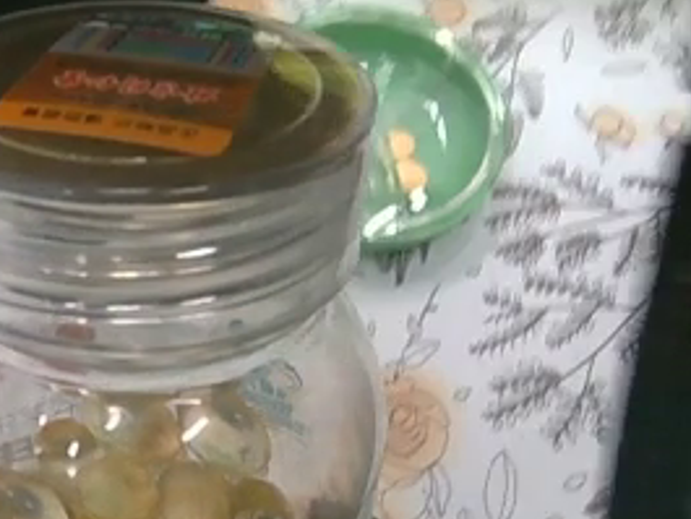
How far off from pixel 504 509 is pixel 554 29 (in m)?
0.157

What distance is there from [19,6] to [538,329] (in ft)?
0.702

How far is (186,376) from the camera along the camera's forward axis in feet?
0.269

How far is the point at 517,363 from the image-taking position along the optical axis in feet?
0.956

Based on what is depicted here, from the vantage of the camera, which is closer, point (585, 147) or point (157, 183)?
point (157, 183)

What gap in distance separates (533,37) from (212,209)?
0.287 meters

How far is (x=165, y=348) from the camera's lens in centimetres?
7.7

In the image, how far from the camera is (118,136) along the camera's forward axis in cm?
7.3

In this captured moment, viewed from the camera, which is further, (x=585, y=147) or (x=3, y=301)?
(x=585, y=147)

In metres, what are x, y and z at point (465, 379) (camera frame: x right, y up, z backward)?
(0.032, -0.033, -0.286)

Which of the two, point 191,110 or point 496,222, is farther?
point 496,222

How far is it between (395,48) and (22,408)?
0.791 ft

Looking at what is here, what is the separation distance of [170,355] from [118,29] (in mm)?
31

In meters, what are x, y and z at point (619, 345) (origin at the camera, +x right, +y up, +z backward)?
(0.074, -0.025, -0.301)

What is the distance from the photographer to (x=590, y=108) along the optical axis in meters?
0.336

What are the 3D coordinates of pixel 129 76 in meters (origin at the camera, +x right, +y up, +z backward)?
(-0.017, 0.014, -0.081)

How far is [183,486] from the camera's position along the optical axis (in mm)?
87

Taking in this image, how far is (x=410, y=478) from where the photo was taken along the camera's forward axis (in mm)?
269

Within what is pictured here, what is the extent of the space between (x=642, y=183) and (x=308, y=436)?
9.93 inches

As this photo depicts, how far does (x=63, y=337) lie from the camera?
7.5 centimetres

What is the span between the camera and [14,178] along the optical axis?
0.229 ft
